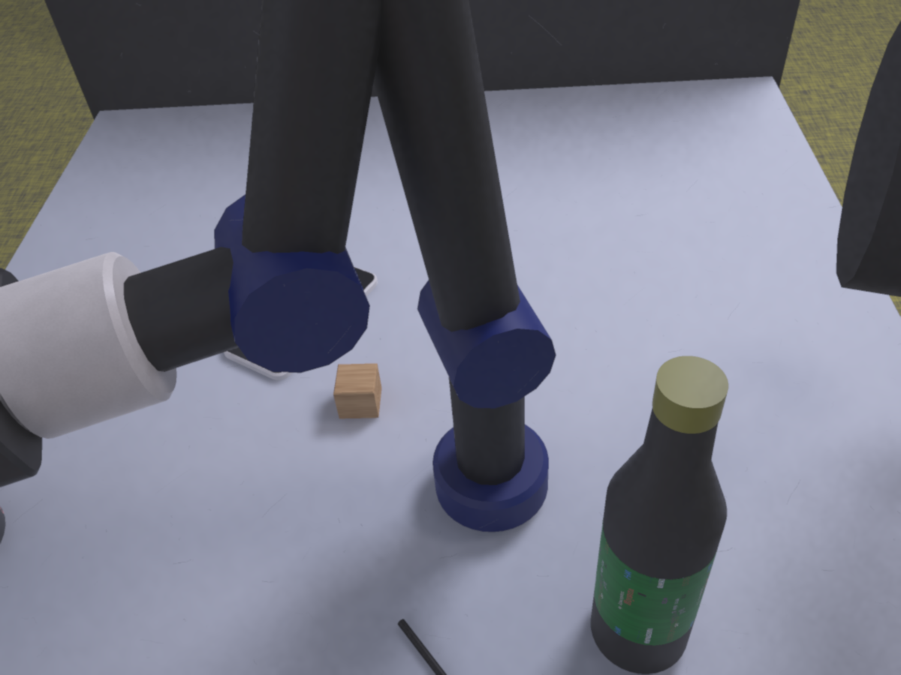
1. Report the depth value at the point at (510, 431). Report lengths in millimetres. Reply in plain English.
In this image, the depth of the point at (510, 431) is roughly 523 millimetres.
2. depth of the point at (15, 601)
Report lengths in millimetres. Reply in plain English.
The depth of the point at (15, 601) is 558 millimetres.
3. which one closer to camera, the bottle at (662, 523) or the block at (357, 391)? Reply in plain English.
Of the bottle at (662, 523) and the block at (357, 391), nearest the camera position is the bottle.
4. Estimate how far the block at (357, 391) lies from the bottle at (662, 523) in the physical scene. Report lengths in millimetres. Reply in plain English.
The direct distance between the bottle at (662, 523) and the block at (357, 391) works out to 296 millimetres.
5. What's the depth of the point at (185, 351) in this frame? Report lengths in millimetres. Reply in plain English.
Seen from the camera, the point at (185, 351) lies at a depth of 377 millimetres.
